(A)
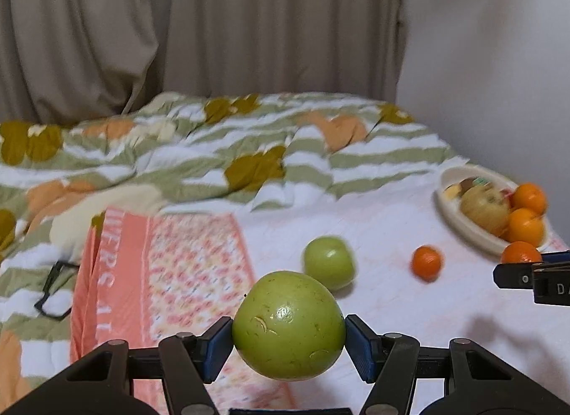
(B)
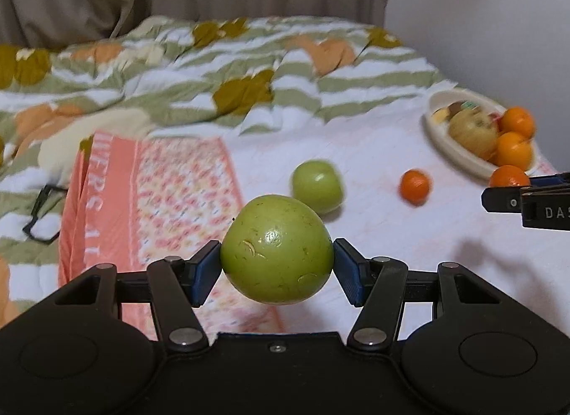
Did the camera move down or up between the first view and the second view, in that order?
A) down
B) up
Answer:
A) down
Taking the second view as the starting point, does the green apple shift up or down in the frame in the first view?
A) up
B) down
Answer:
B) down
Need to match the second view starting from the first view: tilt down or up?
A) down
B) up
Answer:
A) down
